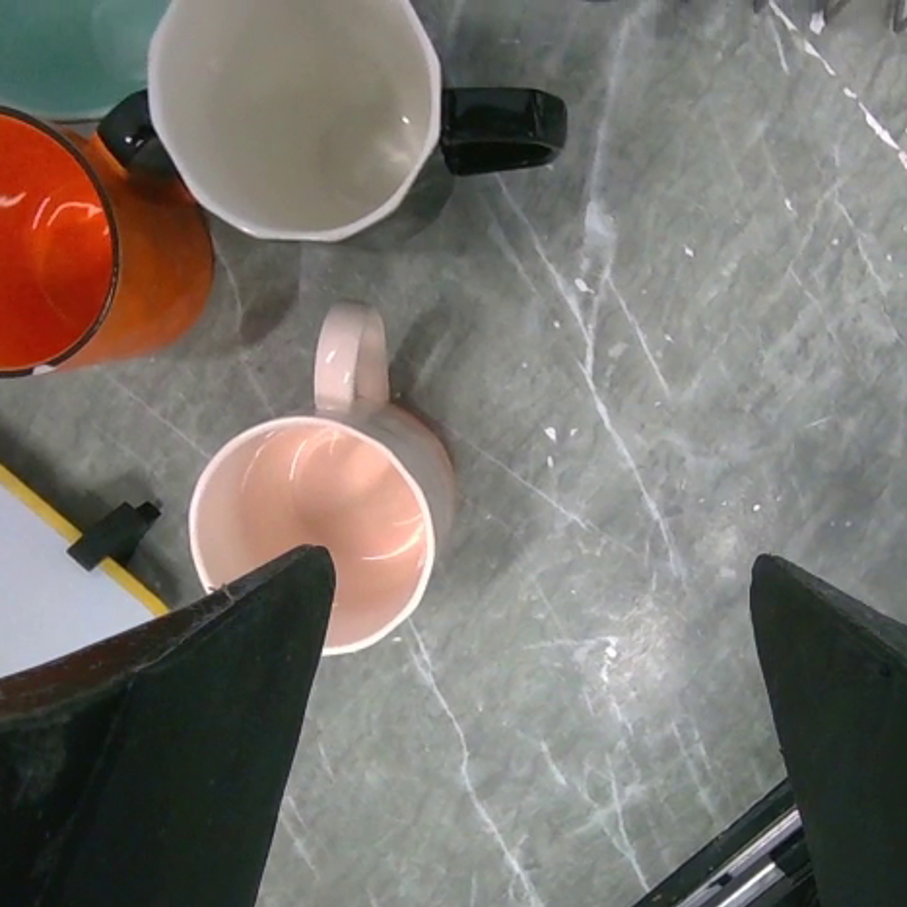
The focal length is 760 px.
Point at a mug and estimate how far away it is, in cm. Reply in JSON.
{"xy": [67, 241], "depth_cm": 32.2}
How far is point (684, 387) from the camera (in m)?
0.345
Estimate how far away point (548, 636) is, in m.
0.370
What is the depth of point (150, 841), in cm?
8.4
